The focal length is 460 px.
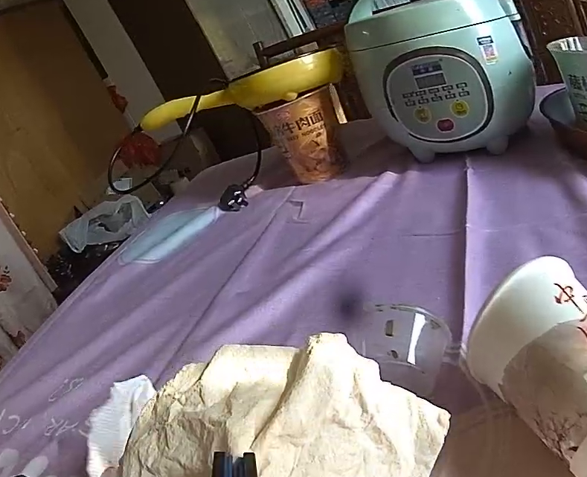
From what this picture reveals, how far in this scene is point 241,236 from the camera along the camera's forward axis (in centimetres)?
53.3

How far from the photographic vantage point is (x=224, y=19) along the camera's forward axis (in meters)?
2.50

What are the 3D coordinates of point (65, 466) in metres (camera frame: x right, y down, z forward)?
(-0.166, 0.160, 0.273)

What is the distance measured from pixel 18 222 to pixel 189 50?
124.1cm

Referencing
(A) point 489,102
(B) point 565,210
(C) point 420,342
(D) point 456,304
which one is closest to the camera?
(C) point 420,342

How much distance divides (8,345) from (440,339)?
6.310 feet

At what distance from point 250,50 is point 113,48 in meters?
0.82

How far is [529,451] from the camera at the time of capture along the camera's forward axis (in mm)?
174

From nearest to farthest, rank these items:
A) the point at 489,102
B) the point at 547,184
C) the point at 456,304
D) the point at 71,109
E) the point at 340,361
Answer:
the point at 340,361
the point at 456,304
the point at 547,184
the point at 489,102
the point at 71,109

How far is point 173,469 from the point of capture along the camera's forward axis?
0.399 ft

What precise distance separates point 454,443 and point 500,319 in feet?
0.22

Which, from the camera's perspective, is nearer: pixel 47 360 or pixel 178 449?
pixel 178 449

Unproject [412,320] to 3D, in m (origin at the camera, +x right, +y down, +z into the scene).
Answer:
(0.059, 0.038, 0.219)

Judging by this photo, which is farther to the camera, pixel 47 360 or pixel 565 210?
pixel 47 360

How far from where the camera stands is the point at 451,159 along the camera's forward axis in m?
0.51

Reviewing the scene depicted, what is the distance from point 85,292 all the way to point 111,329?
0.15m

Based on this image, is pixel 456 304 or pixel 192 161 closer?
pixel 456 304

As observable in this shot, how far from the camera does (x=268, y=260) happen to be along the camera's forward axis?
0.44 m

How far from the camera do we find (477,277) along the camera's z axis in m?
0.30

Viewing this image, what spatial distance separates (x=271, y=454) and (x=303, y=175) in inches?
20.07

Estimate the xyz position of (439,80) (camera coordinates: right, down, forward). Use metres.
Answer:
(0.149, -0.167, 0.435)

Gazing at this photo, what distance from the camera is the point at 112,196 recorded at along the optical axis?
201.2 centimetres

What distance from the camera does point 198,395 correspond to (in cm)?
13.7
